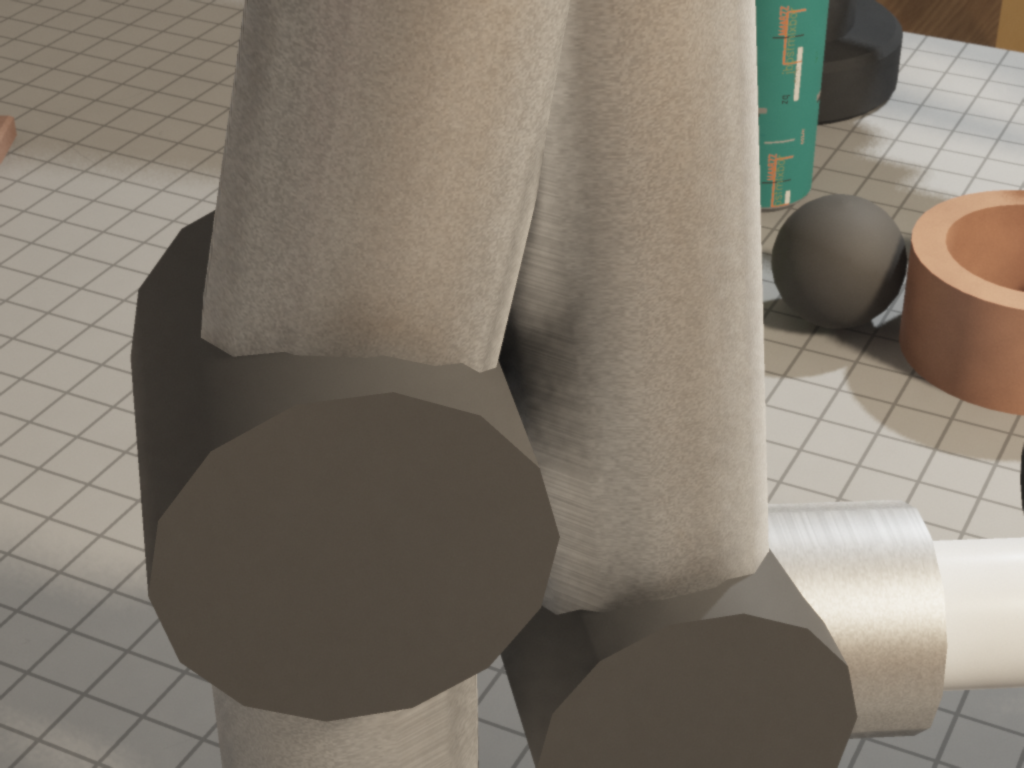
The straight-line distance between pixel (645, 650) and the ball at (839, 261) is 356 millimetres.
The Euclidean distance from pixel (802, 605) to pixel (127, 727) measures 244 millimetres.
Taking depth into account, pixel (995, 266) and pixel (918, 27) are 2167 millimetres apart.
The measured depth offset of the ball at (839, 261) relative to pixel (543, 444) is 338 millimetres.
